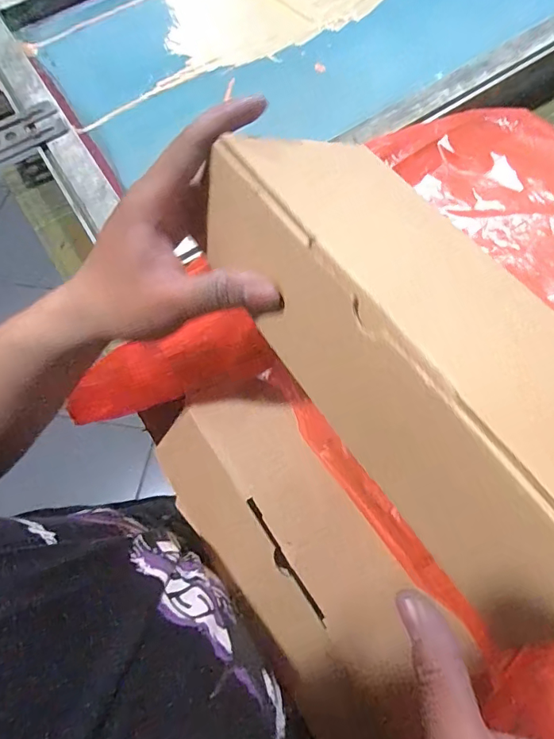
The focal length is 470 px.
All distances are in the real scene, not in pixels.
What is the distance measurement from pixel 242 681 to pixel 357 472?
11.8 cm

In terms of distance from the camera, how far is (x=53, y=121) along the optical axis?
18.02 inches

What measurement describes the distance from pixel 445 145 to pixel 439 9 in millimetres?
278

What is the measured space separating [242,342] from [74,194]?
253 millimetres

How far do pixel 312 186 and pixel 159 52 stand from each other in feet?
1.438

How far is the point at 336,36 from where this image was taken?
507mm

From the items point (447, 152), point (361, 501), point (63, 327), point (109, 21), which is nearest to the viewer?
point (63, 327)

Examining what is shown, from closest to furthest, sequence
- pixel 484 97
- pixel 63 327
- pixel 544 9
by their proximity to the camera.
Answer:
pixel 63 327, pixel 484 97, pixel 544 9

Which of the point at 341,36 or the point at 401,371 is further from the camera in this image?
the point at 341,36

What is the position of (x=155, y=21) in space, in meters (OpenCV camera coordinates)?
(-0.143, -0.411, 0.525)

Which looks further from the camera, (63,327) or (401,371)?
(63,327)

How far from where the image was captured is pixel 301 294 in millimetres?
191

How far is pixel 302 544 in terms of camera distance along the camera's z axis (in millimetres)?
283

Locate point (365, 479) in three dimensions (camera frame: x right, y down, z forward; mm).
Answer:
(52, 63, 276)

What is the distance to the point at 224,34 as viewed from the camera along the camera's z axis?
52.6 cm

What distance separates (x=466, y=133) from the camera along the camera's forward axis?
0.366 meters

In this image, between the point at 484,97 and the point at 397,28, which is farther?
the point at 397,28

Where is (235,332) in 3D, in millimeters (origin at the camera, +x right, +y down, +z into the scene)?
(-26, -26, 308)

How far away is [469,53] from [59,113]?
1.466 ft

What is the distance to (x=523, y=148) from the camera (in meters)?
0.364

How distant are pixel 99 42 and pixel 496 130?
0.466 m

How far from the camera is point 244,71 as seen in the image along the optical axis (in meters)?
0.496

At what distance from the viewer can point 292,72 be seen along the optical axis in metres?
0.493
